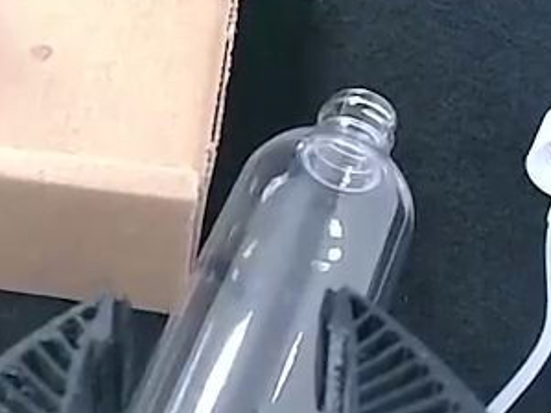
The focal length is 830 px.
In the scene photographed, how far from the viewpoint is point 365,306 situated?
13.1 cm

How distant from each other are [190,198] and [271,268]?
30 mm

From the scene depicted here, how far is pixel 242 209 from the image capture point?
0.589 feet

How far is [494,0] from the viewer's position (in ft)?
0.882

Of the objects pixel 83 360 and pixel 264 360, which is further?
pixel 264 360

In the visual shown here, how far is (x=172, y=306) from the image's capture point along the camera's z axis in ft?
0.606

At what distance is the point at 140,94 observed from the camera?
0.230 meters

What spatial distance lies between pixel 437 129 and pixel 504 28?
4.8 cm

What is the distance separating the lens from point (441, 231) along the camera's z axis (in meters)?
0.221

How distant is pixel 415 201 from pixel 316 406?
82mm

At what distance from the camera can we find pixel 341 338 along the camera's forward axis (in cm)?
12.6

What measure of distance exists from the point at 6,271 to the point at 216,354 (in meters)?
0.055

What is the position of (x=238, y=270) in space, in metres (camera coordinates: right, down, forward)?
(-0.007, 0.013, 0.169)

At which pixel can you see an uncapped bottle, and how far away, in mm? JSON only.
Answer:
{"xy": [325, 205], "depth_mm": 179}

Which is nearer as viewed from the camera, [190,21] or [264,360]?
[264,360]

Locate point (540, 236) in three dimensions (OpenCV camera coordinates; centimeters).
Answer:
(6.7, 0.8, 22.3)

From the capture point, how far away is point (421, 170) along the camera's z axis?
23.0cm
